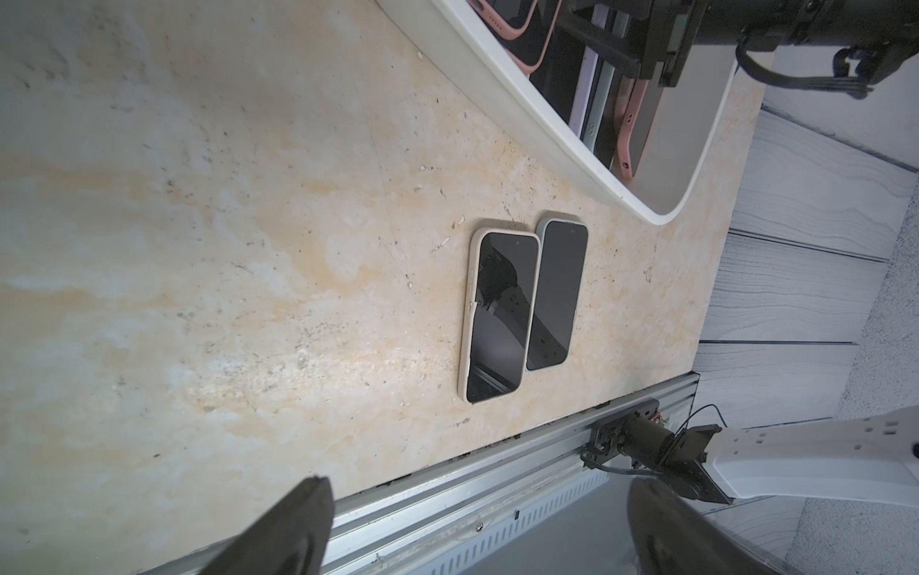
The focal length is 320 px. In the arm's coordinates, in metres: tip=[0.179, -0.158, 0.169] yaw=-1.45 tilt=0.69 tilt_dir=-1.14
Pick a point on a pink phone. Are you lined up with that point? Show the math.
Pink phone: at (505, 20)
Where the gripper would land, going straight down: (325, 332)
Offset right in the image ~ 0.132 m
Offset up in the image ~ 0.189 m
Image right, in the arm's axes = (cos(yaw), sin(yaw)) = (cos(-1.45), sin(-1.45)) = (0.121, -0.993)
Image up, in the arm's axes = (-sin(yaw), cos(yaw)) = (0.993, 0.121)
Move = offset right * image right + offset up * image up = 0.132 * (0.121, -0.993) + 0.189 * (0.993, 0.121) = (0.204, -0.108) m
New position = tip + move = (0.179, -0.158) + (0.204, -0.108) = (0.383, -0.266) m
Distance to move = sqrt(0.204**2 + (-0.108)**2) = 0.231 m
Lined up (within 0.02 m)? 0.231 >= 0.02, so no
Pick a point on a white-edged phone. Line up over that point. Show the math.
White-edged phone: at (502, 250)
Where the gripper would land, going straight down: (325, 332)
Offset right in the image ~ 0.145 m
Offset up in the image ~ 0.040 m
Image right, in the arm's axes = (cos(yaw), sin(yaw)) = (cos(-1.45), sin(-1.45)) = (0.121, -0.993)
Image up, in the arm's axes = (-sin(yaw), cos(yaw)) = (0.993, 0.121)
Move = offset right * image right + offset up * image up = 0.145 * (0.121, -0.993) + 0.040 * (0.993, 0.121) = (0.057, -0.139) m
New position = tip + move = (0.179, -0.158) + (0.057, -0.139) = (0.236, -0.297) m
Distance to move = sqrt(0.057**2 + (-0.139)**2) = 0.150 m
Lined up already (within 0.02 m)? 0.150 >= 0.02, so no
